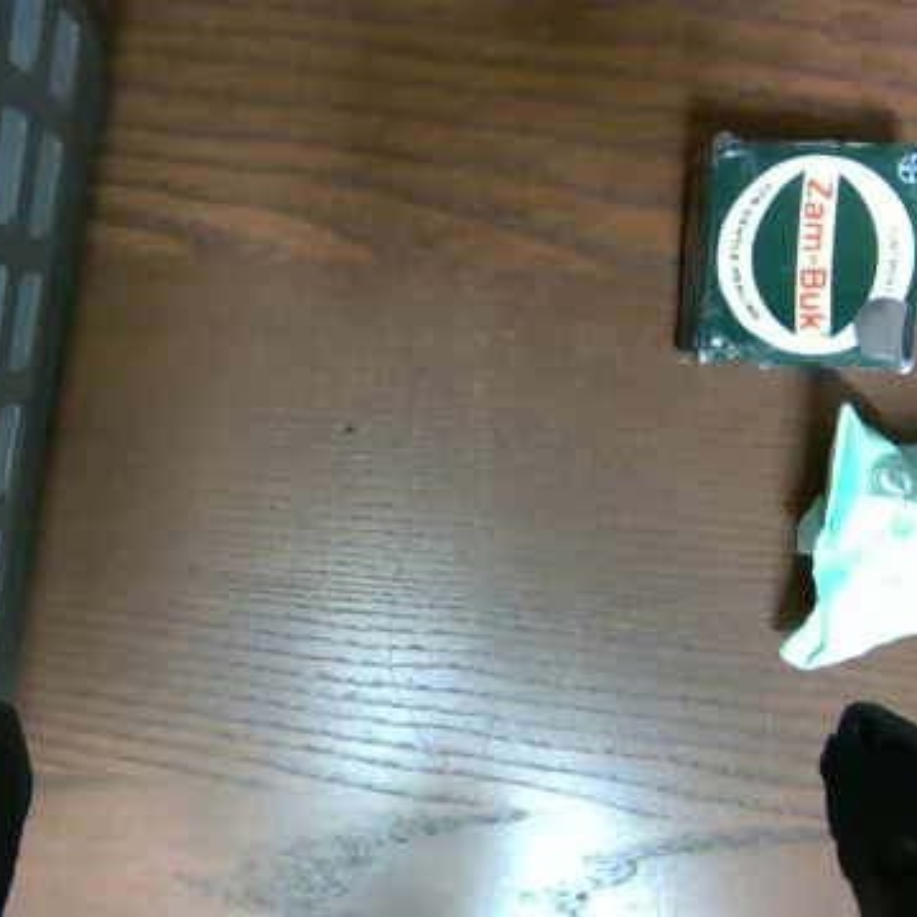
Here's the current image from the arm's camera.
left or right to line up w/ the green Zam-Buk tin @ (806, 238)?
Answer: Right, I think.
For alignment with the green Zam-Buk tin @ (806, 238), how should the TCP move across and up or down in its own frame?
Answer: You'd move 11.0cm right and 2.6cm up.
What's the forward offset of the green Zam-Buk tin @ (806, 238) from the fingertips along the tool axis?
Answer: About 16.5cm, forward only.
